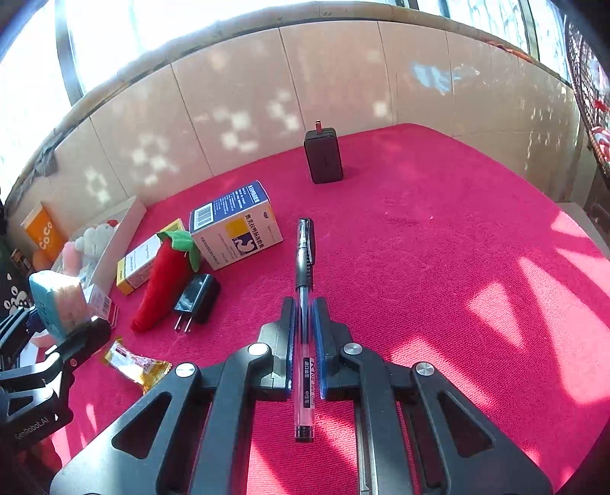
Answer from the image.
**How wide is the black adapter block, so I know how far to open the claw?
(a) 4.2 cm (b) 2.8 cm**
a

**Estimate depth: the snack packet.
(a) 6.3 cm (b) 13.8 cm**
b

